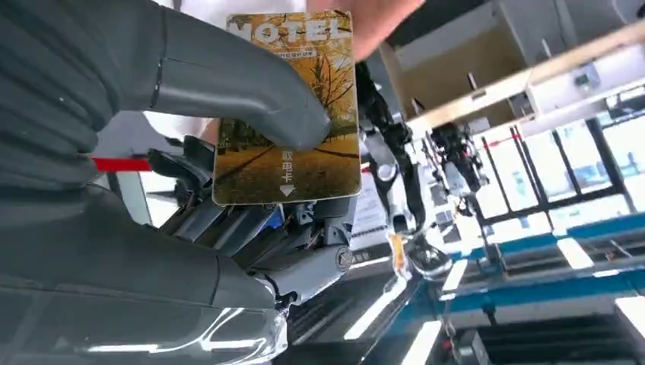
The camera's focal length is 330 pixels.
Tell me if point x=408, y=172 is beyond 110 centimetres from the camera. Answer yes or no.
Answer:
yes
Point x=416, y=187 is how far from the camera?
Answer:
180 centimetres
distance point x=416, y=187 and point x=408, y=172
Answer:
10 centimetres
